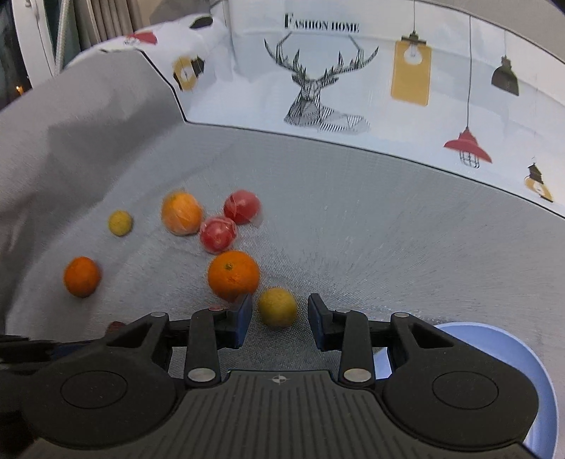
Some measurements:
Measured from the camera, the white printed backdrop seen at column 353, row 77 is 356mm away.
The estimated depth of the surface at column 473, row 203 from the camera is 247mm.
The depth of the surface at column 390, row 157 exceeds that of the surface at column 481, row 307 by 135mm.
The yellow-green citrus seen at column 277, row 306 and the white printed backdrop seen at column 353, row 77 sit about 372mm from each other.
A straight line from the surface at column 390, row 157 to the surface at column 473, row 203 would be 120mm long.
